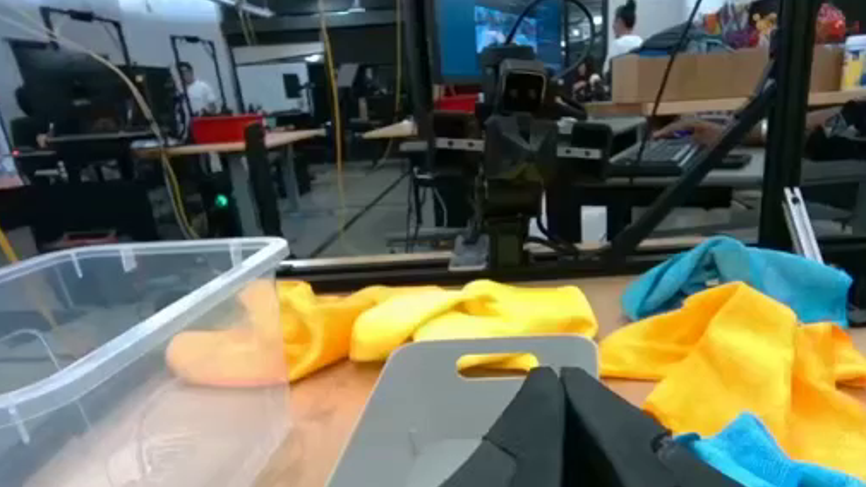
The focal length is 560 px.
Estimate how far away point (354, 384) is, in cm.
51.1
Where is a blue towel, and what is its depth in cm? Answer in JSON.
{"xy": [794, 278], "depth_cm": 56.6}
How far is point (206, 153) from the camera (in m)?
4.187
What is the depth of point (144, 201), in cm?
370.1
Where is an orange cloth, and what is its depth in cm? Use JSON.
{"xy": [736, 360], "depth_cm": 41.6}
